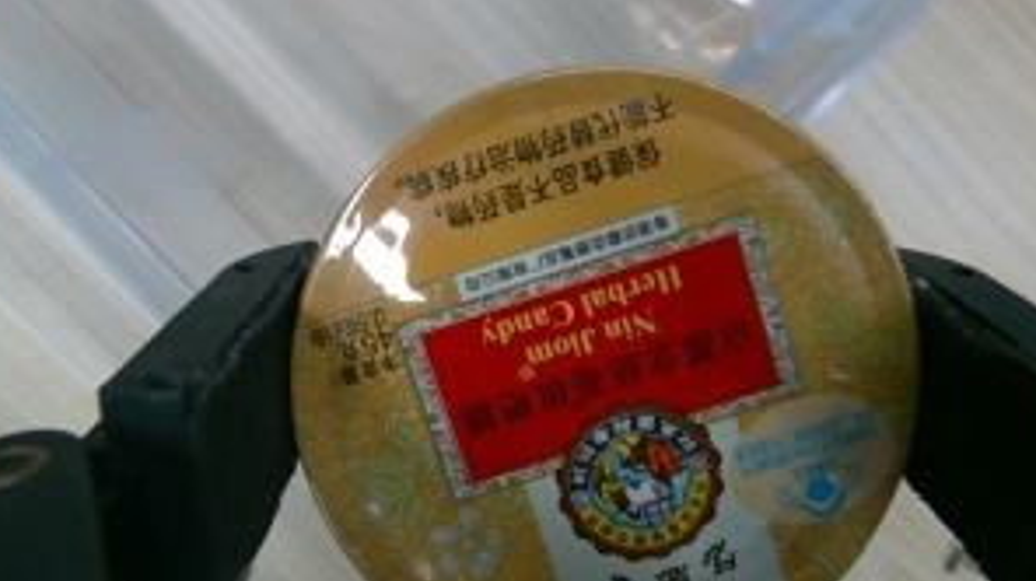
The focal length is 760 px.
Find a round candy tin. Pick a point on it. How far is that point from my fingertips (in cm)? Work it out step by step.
Where the fingertips would meet: pixel (587, 288), depth ~ 11.2 cm
Round candy tin: pixel (603, 376), depth ~ 7.2 cm
Ahead = object depth - fingertip depth = 7.2 - 11.2 = -4.0 cm
Right of the fingertips ~ -0.2 cm
Down from the fingertips ~ 0.6 cm
Distance = sqrt(ahead**2 + right**2 + down**2) = sqrt((-4.0)**2 + (-0.2)**2 + 0.6**2) = 4.0 cm
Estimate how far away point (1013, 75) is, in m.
0.271
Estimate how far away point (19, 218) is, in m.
0.242
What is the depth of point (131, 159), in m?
0.245
